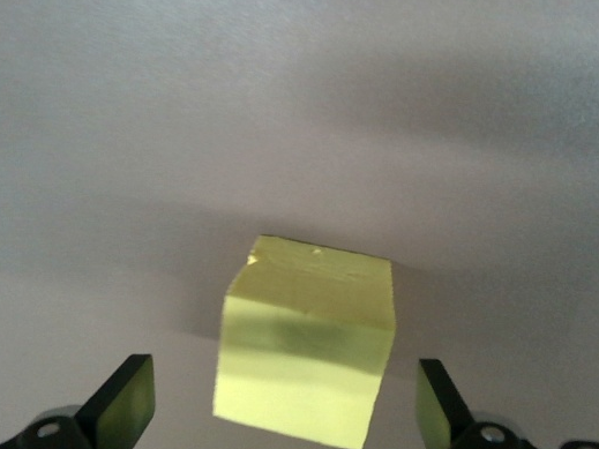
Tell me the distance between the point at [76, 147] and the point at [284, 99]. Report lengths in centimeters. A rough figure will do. 10 centimeters
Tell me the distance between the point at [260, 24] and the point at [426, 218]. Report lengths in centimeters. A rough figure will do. 11 centimeters
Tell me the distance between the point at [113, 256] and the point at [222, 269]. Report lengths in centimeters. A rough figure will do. 6 centimeters
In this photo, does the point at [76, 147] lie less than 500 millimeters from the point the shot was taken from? yes
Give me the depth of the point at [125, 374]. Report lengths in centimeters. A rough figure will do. 14 centimeters
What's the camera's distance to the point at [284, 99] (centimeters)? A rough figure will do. 19 centimeters
